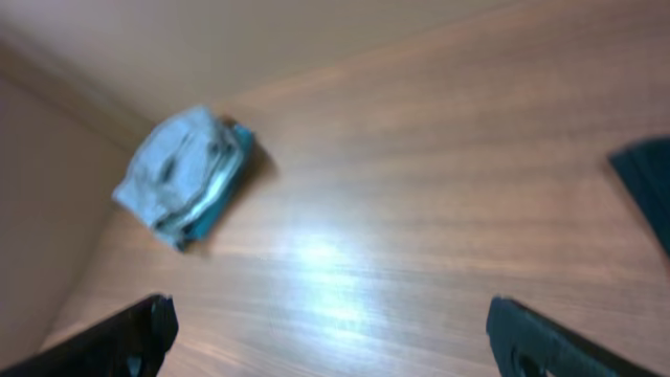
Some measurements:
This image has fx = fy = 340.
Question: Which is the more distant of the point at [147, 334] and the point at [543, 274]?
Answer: The point at [543, 274]

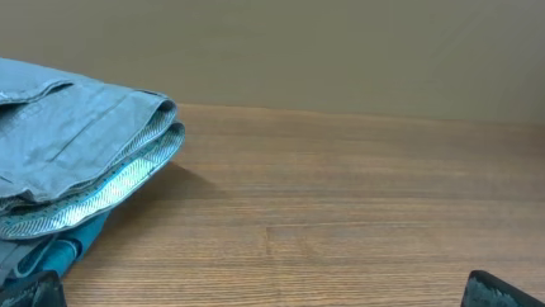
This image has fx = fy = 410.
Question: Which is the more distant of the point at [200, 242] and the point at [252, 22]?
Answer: The point at [252, 22]

